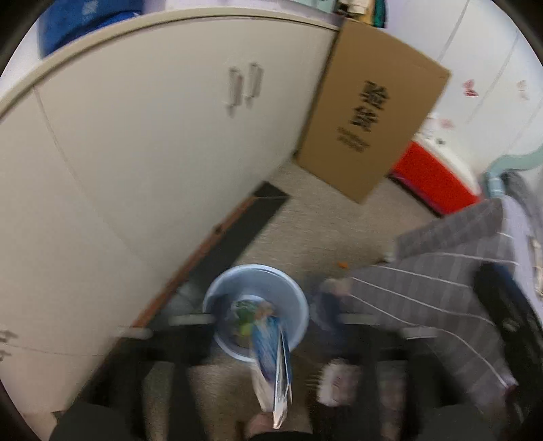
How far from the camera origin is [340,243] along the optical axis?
0.923 meters

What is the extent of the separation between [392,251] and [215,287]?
1.500 ft

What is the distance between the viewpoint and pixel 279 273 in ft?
1.724

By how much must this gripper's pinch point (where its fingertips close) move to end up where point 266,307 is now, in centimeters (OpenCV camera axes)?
(-2.1, 24.4, 55.3)

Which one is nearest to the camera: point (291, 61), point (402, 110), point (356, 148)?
point (291, 61)

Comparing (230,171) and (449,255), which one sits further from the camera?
(230,171)

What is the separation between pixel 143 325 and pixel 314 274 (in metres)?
0.704

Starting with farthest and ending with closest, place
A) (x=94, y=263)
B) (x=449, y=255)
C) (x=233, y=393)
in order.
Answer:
(x=233, y=393)
(x=94, y=263)
(x=449, y=255)

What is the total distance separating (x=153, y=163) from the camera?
1.090ft

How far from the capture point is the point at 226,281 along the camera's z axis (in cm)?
51.9

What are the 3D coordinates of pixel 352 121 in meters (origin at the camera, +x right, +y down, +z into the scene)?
(0.339, -0.448, 0.767)

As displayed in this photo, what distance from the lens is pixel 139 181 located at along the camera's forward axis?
32.6cm

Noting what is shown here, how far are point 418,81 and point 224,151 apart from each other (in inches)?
28.67

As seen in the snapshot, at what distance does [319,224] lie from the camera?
0.953 meters

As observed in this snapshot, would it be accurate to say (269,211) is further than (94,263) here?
Yes

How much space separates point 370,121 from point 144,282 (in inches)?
39.65

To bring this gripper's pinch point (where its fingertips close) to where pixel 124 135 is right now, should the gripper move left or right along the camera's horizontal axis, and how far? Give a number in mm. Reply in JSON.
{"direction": "left", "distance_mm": 226}

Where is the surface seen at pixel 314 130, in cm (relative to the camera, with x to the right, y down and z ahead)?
(19.5, -45.7, 90.9)

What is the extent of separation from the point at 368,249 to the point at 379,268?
25.25 inches

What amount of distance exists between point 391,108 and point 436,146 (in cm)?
64.0

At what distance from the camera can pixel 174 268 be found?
663 mm

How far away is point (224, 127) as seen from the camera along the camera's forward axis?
0.454 meters

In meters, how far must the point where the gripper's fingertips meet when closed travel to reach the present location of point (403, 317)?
0.263

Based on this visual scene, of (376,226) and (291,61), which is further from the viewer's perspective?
(376,226)

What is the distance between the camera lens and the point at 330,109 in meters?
0.780

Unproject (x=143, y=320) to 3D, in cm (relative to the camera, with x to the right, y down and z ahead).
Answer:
(-47.3, 34.2, 59.8)

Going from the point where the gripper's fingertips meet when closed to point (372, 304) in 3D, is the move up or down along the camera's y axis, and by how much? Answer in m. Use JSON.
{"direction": "down", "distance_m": 0.110}
